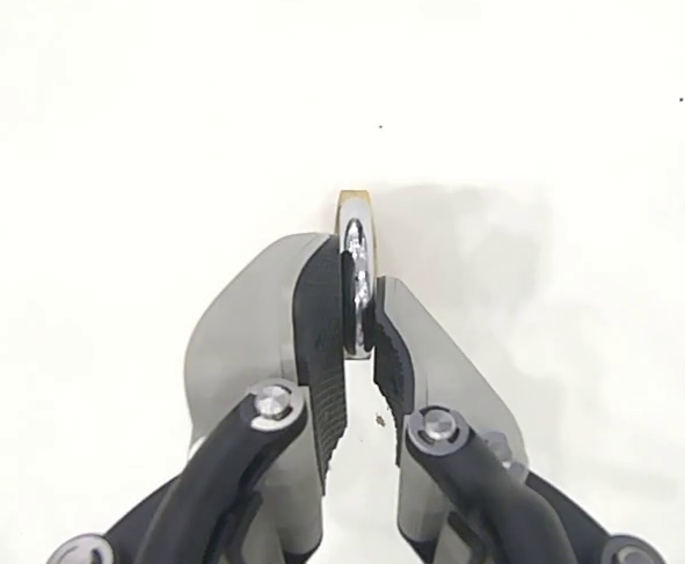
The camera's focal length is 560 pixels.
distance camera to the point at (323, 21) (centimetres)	17
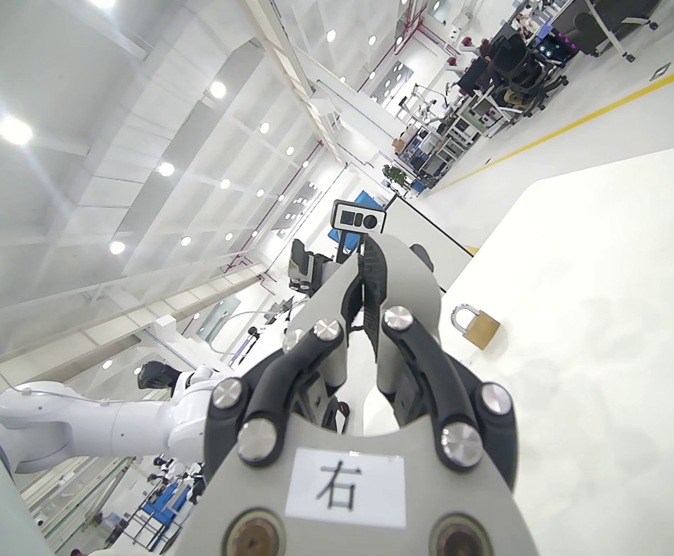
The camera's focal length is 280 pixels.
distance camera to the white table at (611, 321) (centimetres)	22
